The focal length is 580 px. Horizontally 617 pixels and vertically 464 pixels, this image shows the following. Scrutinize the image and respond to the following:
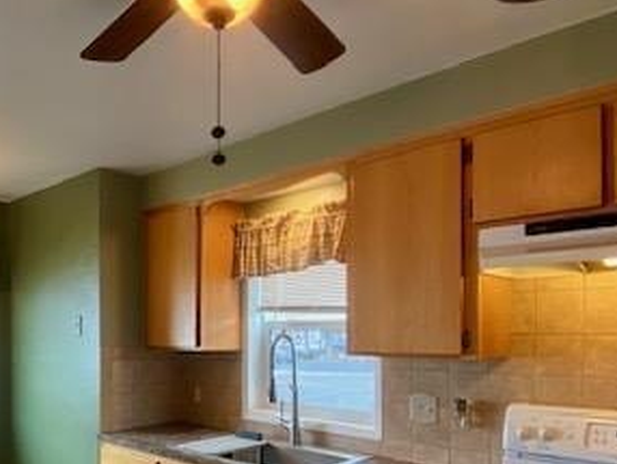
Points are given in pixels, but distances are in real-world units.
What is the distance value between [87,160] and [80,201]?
12.4 inches

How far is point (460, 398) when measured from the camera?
2348mm

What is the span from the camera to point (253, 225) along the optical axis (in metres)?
3.10

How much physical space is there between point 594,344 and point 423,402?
2.17ft

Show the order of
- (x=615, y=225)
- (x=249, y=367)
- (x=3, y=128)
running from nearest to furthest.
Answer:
1. (x=615, y=225)
2. (x=3, y=128)
3. (x=249, y=367)

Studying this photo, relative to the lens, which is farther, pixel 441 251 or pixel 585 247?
pixel 441 251

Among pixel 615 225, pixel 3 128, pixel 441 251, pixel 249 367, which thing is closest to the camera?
pixel 615 225

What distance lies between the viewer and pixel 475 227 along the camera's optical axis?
215 cm

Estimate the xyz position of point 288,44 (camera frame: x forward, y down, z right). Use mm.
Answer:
(1521, -443, -69)

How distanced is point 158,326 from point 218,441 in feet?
2.53

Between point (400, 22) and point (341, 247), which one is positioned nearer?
point (400, 22)

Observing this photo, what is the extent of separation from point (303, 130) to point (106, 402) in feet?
5.90

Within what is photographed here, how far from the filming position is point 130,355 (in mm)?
3172

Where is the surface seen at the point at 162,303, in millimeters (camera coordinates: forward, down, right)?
(3164, 416, -845)

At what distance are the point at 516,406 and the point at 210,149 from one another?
6.17 feet

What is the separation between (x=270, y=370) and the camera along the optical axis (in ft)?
10.1

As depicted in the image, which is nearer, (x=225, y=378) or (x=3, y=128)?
(x=3, y=128)

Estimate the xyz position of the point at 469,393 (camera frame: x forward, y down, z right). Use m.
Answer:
(2.34, 0.66, 0.62)

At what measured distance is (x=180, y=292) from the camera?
307 centimetres

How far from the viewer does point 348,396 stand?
2.75 metres

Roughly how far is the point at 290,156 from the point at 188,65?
2.36ft

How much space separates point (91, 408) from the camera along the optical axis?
3.04 m

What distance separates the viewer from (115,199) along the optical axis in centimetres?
326
